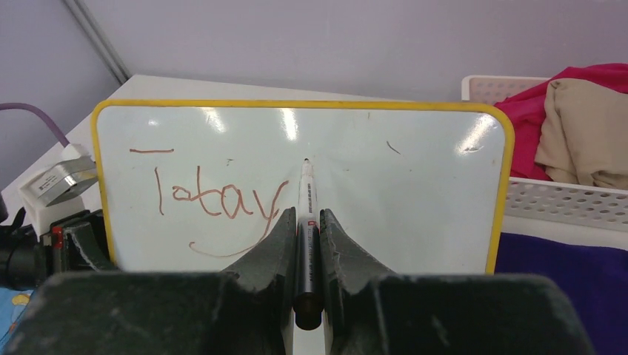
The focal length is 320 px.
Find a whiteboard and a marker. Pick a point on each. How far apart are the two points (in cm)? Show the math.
Whiteboard: at (199, 159), depth ~ 27.7 cm
Marker: at (308, 293), depth ~ 9.2 cm
Difference in the image plane ~ 10.9 cm
Depth difference = 27.7 - 9.2 = 18.5 cm
Total distance = sqrt(difference in the image plane**2 + depth difference**2) = sqrt(10.9**2 + 18.5**2) = 21.5 cm
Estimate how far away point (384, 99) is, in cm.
64.0
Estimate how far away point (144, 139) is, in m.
0.284
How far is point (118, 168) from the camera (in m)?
0.297
